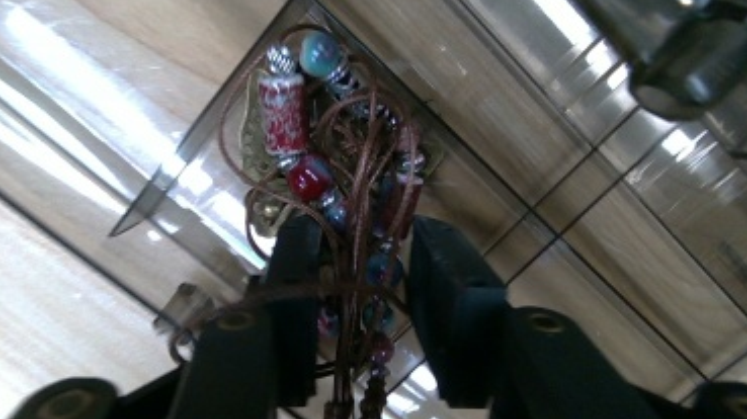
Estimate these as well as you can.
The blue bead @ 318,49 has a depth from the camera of 0.09 metres.
